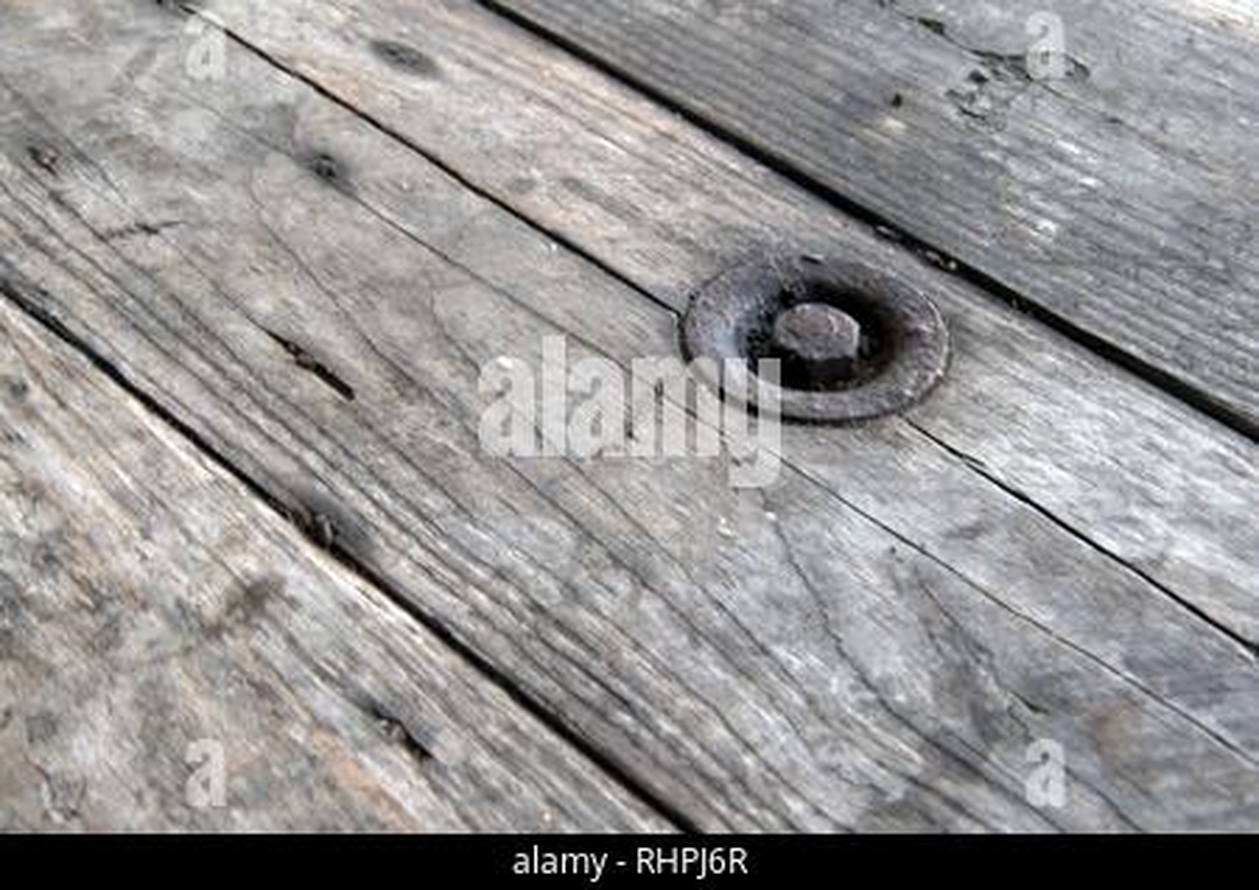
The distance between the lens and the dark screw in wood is sixty-five centimetres.
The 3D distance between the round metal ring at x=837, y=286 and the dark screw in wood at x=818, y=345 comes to three centimetres.
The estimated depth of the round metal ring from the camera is sixty-eight centimetres.
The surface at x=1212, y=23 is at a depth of seventy-seven centimetres.
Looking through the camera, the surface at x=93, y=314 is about sixty-five centimetres away.
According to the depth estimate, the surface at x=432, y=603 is sixty centimetres from the camera.
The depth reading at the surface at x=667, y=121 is seventy-three centimetres.
